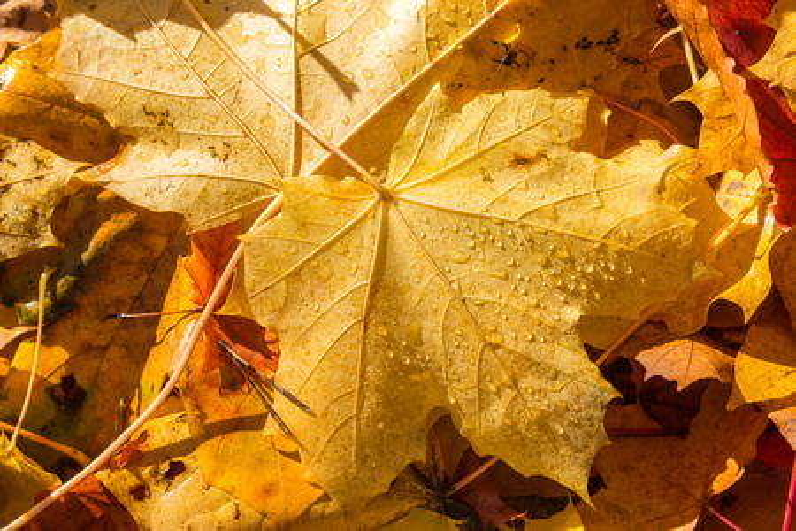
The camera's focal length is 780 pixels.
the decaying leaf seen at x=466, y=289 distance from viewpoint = 21 centimeters.
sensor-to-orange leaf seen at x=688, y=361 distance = 23 centimeters.
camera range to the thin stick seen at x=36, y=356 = 25 centimeters.
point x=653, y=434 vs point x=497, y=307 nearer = Point x=497, y=307.
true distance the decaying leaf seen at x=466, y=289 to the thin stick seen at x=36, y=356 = 15 centimeters.
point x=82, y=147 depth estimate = 27 centimeters.
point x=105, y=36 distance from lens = 23 centimeters.
